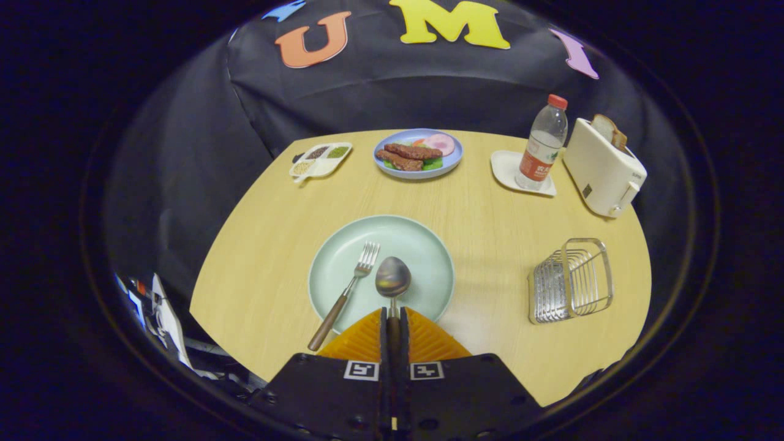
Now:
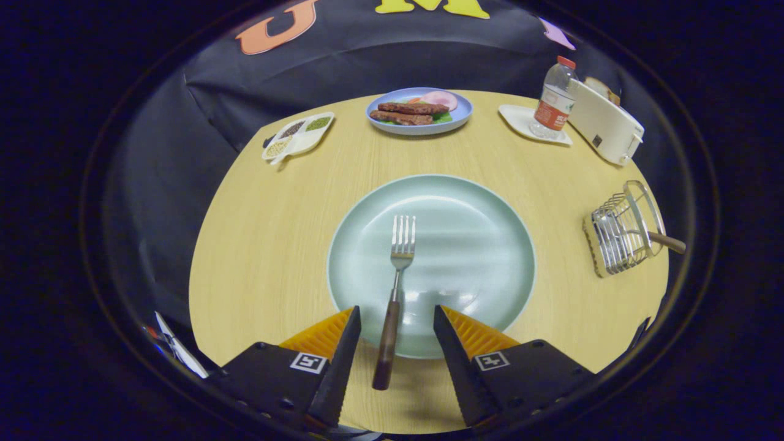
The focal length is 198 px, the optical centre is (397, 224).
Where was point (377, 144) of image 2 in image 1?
[375, 182]
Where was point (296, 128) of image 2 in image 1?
[320, 152]
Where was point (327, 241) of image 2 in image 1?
[318, 251]
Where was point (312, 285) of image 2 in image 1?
[300, 278]
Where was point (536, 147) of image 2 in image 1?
[513, 197]
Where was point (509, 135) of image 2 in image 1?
[490, 184]
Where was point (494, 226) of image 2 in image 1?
[433, 263]
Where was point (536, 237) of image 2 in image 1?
[472, 278]
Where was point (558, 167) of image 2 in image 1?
[528, 217]
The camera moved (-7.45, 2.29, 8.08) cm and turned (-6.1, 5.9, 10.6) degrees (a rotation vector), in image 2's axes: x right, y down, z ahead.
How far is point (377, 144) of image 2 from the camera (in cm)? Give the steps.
In image 1: (375, 182)
Lens distortion: too large to triangulate
Depth ~ 29.9 cm
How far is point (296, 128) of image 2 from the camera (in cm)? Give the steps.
In image 1: (320, 152)
Lens distortion: too large to triangulate
Depth ~ 36.1 cm
